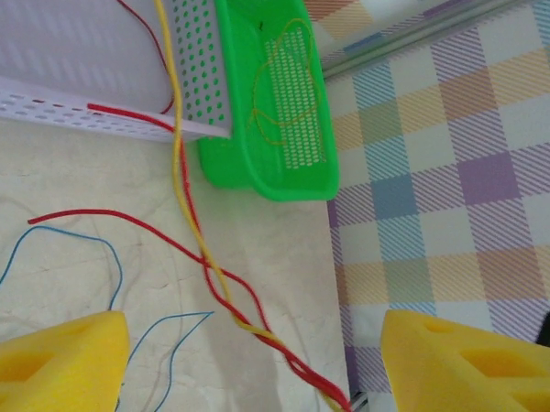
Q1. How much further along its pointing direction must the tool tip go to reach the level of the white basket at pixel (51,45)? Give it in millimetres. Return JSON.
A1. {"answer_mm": 293}

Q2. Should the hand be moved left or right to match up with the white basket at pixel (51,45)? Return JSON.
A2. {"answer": "left"}

